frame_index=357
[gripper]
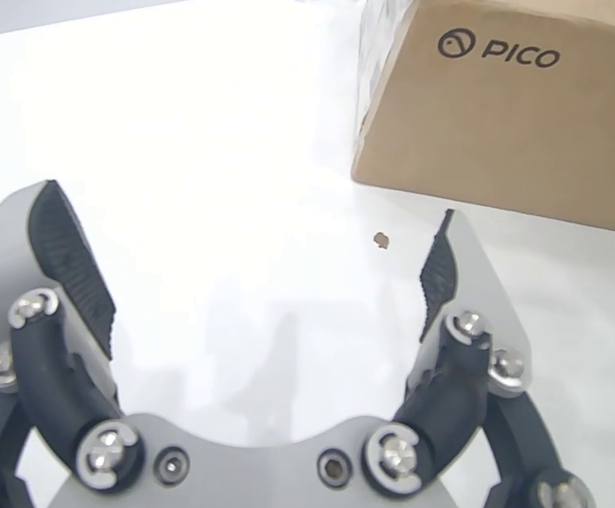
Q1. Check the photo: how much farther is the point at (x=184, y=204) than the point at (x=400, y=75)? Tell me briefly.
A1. That's about 0.068 m.

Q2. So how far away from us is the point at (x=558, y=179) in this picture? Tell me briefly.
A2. Maybe 0.292 m.

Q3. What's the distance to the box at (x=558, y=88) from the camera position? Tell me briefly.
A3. About 0.223 m.

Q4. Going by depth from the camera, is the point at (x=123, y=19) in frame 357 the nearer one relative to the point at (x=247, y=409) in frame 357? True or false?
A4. False

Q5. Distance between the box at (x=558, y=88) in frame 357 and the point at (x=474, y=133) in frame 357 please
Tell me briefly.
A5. My estimate is 0.052 m.

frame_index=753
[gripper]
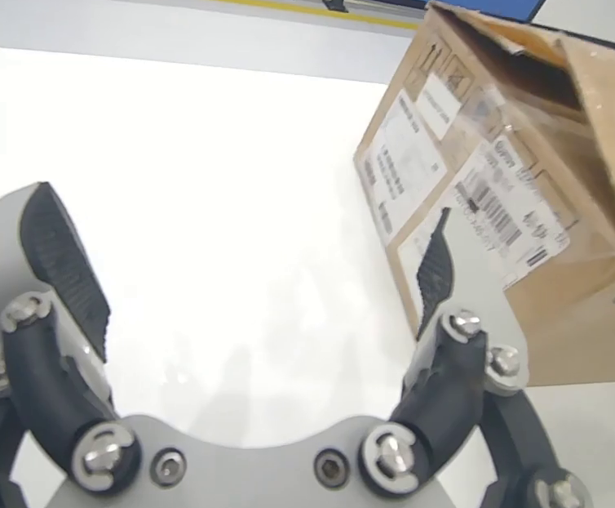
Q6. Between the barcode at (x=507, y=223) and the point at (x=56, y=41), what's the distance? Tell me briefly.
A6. Roughly 1.697 m.

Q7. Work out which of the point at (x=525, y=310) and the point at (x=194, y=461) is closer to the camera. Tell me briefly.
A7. Should be the point at (x=194, y=461).

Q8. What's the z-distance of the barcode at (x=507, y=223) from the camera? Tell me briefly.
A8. About 0.230 m from the camera.

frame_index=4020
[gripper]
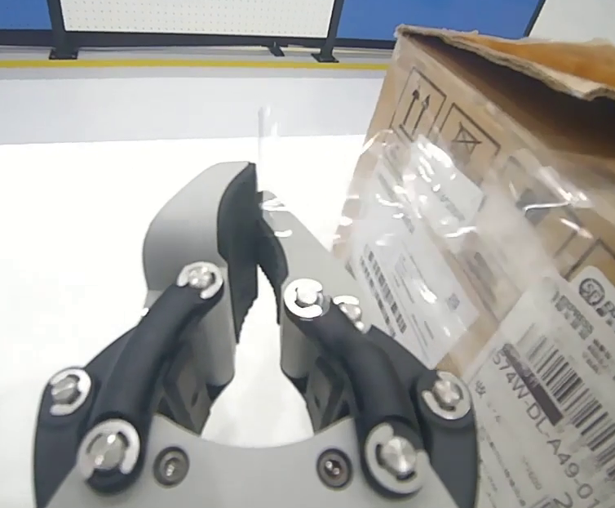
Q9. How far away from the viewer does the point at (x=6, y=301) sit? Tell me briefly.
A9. Approximately 0.217 m.

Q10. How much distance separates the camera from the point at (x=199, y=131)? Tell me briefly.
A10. Its depth is about 1.501 m.

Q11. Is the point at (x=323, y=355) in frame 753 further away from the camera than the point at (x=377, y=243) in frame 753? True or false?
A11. False

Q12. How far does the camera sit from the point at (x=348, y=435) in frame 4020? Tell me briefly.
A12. 0.071 m.

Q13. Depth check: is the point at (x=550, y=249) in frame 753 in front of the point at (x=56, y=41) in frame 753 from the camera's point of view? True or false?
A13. True

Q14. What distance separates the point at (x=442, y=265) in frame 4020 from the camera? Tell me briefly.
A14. Close to 0.173 m.

